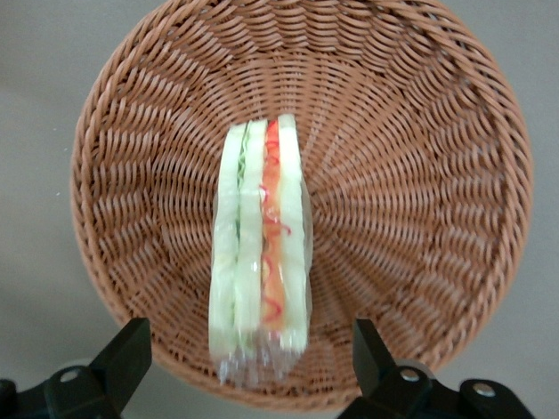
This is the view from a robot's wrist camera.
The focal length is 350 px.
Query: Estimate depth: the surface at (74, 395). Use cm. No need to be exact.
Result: 9
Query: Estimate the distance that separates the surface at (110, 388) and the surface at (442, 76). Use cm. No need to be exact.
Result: 23
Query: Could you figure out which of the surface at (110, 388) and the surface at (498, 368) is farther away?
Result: surface at (498, 368)
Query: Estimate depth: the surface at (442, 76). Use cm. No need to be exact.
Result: 21
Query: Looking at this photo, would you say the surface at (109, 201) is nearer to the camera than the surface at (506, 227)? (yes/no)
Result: No
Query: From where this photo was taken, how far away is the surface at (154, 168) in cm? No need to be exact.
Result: 26
